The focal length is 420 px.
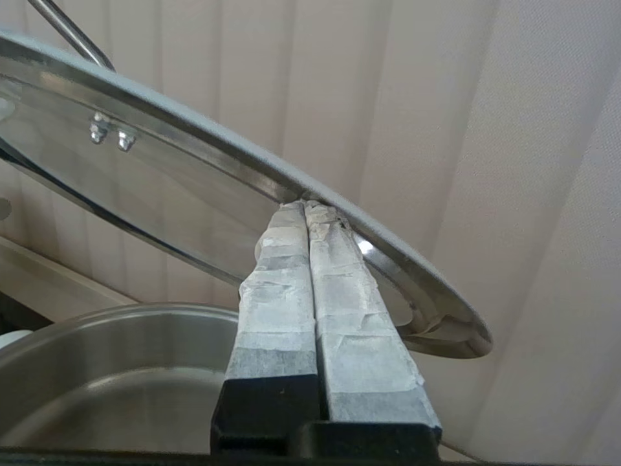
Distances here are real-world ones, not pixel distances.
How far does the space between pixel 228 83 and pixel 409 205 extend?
0.203 meters

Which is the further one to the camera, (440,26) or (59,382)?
(59,382)

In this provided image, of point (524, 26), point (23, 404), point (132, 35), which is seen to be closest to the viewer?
point (524, 26)

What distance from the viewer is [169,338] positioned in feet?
1.345

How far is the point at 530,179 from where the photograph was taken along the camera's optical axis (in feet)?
1.022

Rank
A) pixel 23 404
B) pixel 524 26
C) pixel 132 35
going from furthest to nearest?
pixel 132 35
pixel 23 404
pixel 524 26

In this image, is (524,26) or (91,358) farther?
(91,358)

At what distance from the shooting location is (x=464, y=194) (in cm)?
33.4

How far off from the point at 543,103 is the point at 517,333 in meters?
0.177

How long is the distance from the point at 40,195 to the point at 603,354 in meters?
0.683

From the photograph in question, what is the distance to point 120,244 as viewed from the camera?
1.769 feet

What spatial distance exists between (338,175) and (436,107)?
9.6 centimetres

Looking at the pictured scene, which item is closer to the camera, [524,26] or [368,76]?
[524,26]

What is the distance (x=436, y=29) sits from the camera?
305 millimetres

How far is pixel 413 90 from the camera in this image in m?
0.325

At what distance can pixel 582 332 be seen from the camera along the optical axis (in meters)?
0.328

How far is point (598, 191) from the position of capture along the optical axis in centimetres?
29.6

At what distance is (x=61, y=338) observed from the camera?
0.354 m

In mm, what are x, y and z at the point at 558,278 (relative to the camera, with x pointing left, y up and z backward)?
(-182, -34, -324)

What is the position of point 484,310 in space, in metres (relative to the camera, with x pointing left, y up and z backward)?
(-0.141, -0.063, -0.355)

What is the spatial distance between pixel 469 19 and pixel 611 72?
92 mm

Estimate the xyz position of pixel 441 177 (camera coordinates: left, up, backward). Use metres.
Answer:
(-0.101, 0.043, -0.337)

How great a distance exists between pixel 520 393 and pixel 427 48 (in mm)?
287
